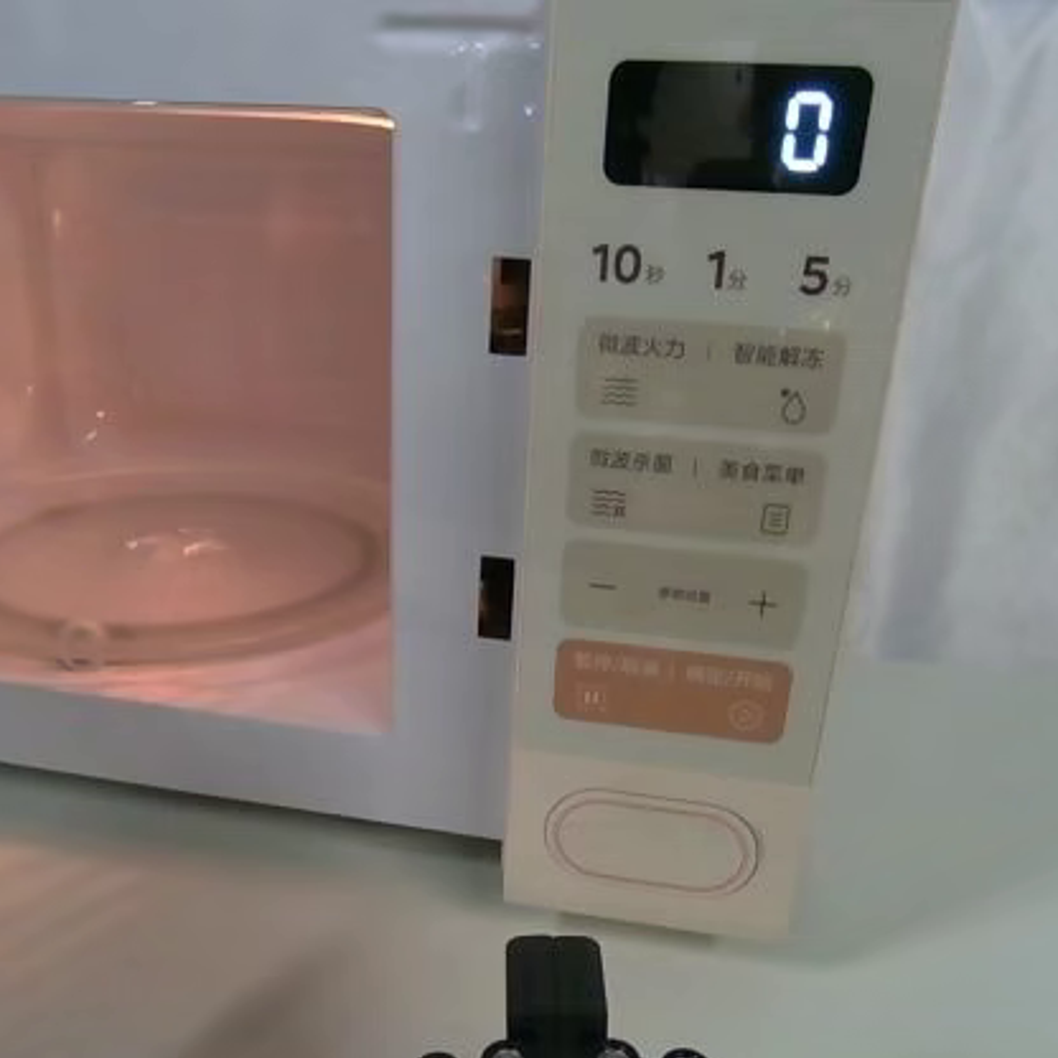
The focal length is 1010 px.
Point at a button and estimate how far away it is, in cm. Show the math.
Pixel: (654, 848)
Edge pixels: (545, 826), (756, 856)
Size in pixels = sqrt((756 - 545)^2 + (856 - 826)^2) = 213 px
Actual size: about 5.7 cm
Distance from the camera = focal length * actual size / size in pixels = 1010 * 5.7 / 213 = 27.0 cm
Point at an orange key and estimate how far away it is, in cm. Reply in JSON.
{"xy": [675, 695], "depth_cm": 25.2}
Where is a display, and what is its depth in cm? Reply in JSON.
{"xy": [738, 130], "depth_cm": 20.3}
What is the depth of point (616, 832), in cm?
27.0
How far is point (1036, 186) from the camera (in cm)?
48.0
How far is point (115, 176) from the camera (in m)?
0.479
